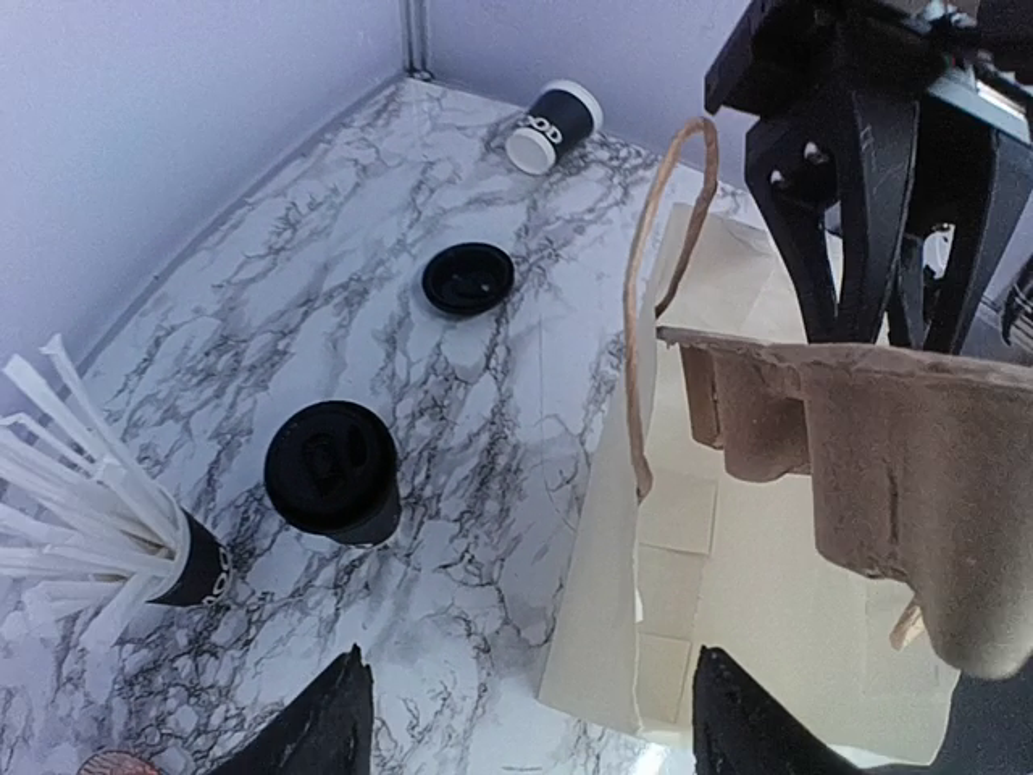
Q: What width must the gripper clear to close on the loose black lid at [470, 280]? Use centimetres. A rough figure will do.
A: Around 9 cm, I'd say.
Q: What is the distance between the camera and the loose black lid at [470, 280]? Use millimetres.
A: 535 mm or so.
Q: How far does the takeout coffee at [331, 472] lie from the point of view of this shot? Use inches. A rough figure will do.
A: It's roughly 12 in from the lens.
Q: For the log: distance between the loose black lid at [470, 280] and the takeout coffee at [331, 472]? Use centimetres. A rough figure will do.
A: Roughly 28 cm.
